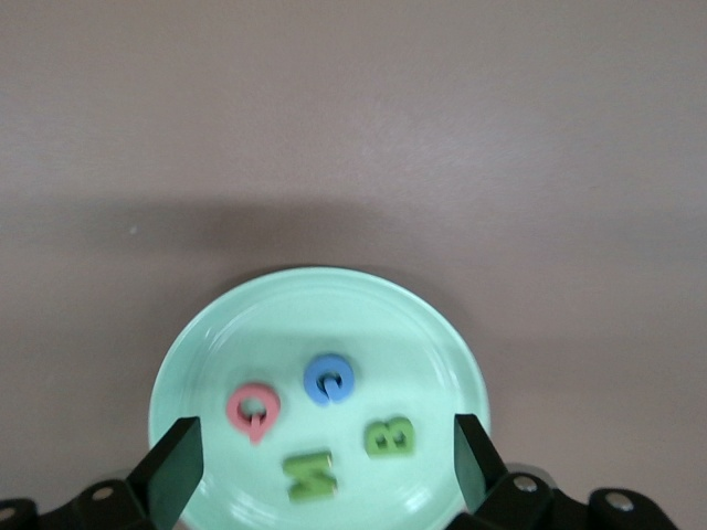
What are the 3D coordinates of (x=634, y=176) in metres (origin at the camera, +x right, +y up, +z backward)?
(0.167, 0.054, -0.253)

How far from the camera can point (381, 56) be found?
0.782 feet

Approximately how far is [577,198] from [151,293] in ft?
0.86

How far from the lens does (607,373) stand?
27.4cm

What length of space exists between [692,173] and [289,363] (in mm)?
268

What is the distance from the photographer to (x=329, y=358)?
258 mm

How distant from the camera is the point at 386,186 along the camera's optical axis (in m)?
0.25

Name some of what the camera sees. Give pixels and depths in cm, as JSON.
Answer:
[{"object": "mint plate", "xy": [198, 353], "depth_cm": 24.9}]

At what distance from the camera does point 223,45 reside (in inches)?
9.25

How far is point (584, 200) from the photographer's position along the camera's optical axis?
25.5cm

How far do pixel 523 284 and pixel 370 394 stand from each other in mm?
116

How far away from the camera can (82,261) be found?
9.89 inches

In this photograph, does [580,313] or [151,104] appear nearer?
[151,104]

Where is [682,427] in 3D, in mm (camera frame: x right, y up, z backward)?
(217, -107, -282)

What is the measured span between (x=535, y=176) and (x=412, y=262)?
0.290 feet

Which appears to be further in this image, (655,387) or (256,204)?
(655,387)

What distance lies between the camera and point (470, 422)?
137 mm
